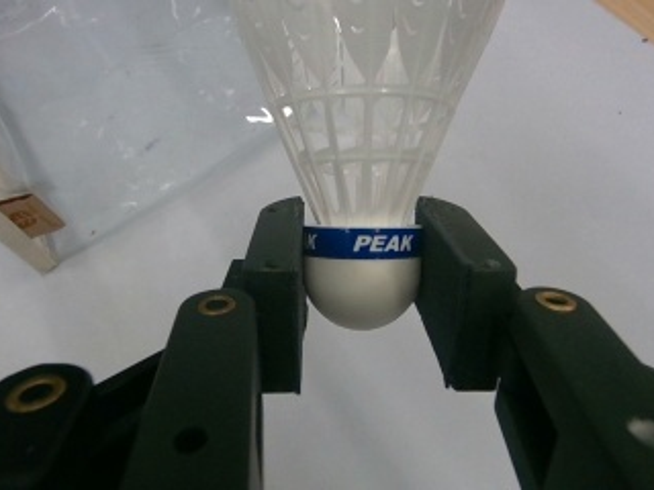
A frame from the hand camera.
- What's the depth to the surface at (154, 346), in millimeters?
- Around 234 mm.
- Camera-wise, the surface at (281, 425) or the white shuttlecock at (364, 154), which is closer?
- The white shuttlecock at (364, 154) is the nearer one.
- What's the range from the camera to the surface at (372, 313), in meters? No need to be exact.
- I'd say 0.09 m.
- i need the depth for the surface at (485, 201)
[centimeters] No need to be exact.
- The camera is 24 cm from the surface at (485, 201).
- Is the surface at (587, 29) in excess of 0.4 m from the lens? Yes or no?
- no
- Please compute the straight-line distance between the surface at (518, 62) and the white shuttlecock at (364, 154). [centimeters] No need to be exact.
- Best guess: 23 cm.
